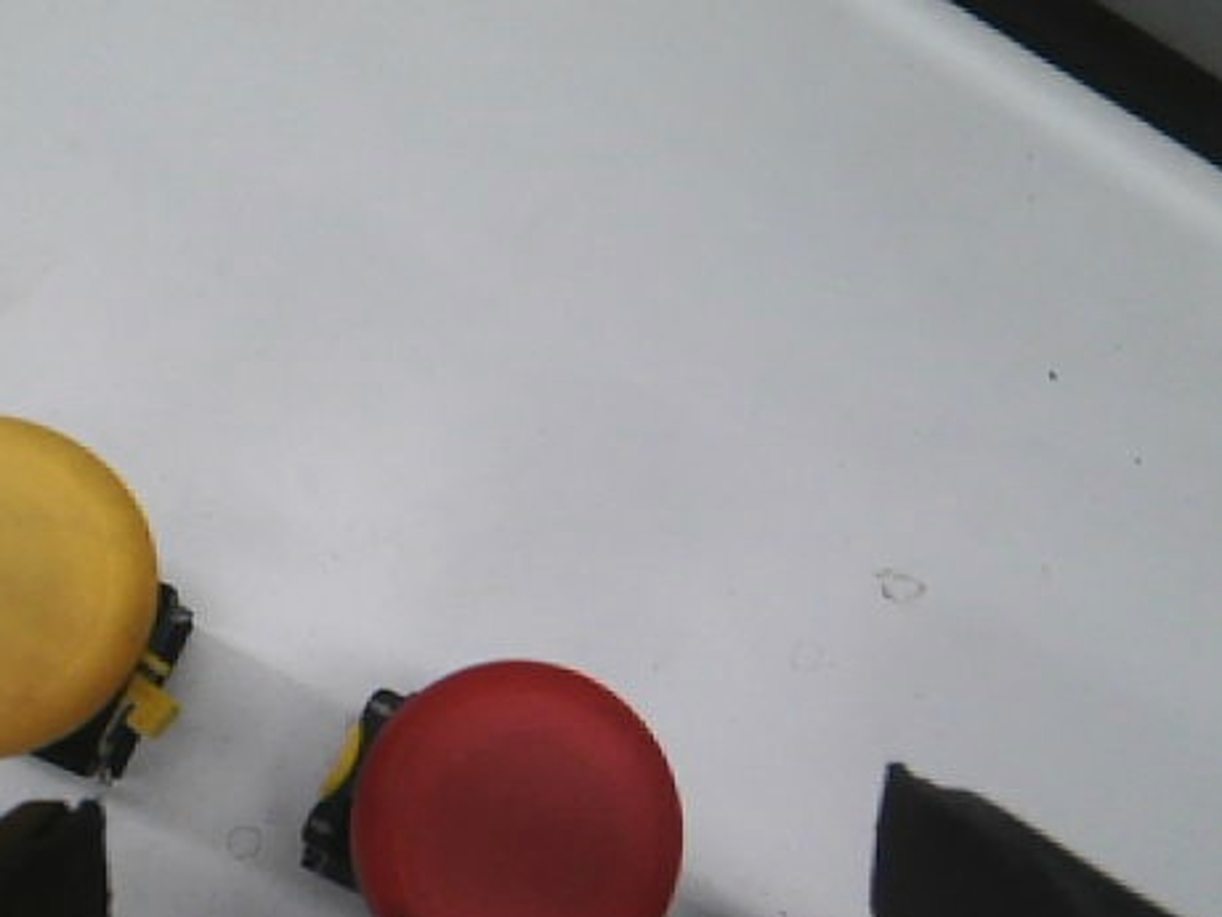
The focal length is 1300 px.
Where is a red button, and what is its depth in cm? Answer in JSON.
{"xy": [516, 804], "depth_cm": 14.8}
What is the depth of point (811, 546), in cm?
24.3
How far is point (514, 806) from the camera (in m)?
0.148
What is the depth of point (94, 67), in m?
0.236
